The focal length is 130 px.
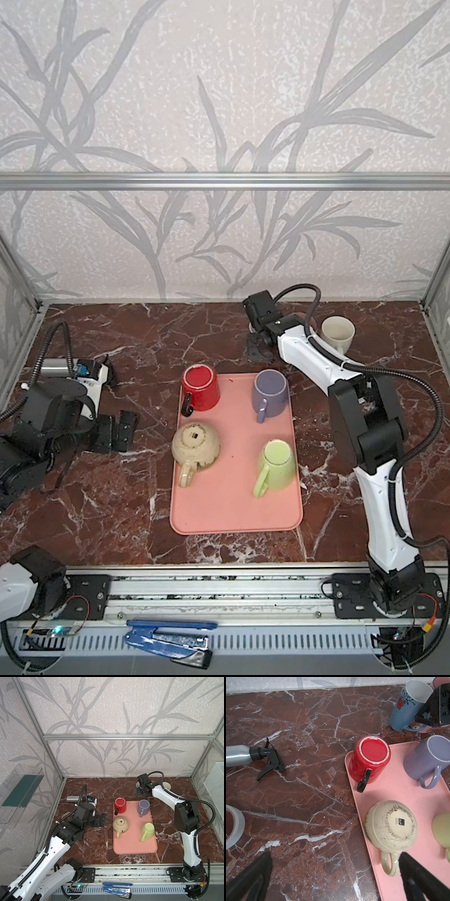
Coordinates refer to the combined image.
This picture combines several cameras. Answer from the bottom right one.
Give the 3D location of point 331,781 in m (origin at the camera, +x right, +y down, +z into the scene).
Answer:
(-0.017, -0.018, 0.345)

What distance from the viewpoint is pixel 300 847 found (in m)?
0.286

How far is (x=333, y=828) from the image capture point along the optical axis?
30.6 cm

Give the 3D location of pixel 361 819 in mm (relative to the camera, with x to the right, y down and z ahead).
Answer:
(58, 72, 316)

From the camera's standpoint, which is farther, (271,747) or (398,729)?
(398,729)

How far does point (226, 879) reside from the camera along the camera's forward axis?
0.834 feet

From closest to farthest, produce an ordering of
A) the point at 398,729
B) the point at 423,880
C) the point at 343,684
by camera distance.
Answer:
the point at 423,880
the point at 398,729
the point at 343,684

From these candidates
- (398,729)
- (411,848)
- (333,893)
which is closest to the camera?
(333,893)

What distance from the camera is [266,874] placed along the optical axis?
0.087 meters

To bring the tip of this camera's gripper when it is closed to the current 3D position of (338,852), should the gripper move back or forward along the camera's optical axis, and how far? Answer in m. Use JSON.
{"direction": "forward", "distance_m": 0.196}

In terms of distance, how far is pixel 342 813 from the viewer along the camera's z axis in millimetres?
319

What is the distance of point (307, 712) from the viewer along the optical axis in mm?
418

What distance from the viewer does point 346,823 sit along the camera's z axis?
1.027 ft

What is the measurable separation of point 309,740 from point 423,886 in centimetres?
39.0

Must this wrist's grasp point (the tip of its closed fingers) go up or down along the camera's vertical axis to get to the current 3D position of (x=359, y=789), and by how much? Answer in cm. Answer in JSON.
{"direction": "up", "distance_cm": 4.9}

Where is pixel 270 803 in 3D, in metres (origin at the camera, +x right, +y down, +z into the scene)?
(-0.167, 0.035, 0.311)

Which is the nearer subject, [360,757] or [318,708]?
[360,757]

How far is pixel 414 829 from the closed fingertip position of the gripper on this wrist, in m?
0.195

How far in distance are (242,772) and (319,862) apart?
29.2 centimetres

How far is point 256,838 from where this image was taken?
28.4cm

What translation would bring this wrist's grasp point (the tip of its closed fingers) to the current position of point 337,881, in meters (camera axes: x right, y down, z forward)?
(0.000, 0.135, 0.177)

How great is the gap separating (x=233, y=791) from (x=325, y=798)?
0.229 m

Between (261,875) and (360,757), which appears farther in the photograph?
(360,757)

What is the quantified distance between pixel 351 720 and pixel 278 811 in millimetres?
351

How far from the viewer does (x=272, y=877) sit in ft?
0.862

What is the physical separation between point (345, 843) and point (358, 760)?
0.601 ft

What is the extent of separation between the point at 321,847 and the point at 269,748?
267 millimetres
